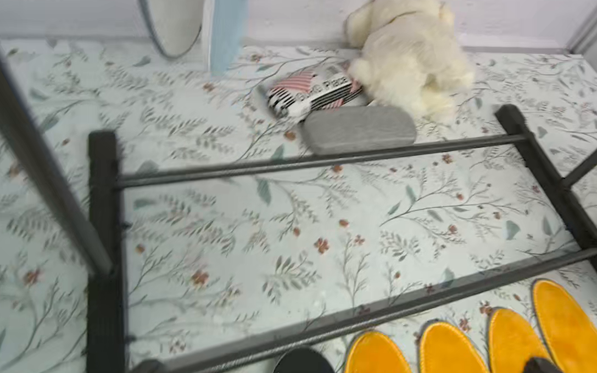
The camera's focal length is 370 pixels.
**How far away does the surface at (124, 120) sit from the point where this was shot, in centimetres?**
47.7 centimetres

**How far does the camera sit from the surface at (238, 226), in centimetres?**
41.7 centimetres

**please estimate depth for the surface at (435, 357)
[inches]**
14.2 inches

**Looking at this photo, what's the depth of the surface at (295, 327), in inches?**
14.5 inches

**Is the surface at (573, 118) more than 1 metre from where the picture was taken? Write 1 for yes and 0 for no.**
0

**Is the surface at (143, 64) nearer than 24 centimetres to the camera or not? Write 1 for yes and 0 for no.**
0

